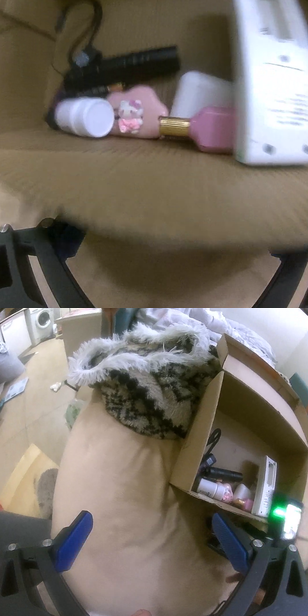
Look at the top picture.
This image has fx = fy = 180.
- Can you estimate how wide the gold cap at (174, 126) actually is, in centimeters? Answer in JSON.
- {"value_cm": 1}
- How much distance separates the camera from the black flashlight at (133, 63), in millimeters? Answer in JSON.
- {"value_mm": 111}
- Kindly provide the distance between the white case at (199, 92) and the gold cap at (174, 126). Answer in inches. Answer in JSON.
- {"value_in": 1}
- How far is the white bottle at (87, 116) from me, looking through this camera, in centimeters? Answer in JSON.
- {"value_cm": 10}
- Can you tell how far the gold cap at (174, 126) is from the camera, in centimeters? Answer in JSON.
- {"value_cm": 10}
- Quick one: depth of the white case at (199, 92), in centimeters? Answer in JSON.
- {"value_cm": 10}
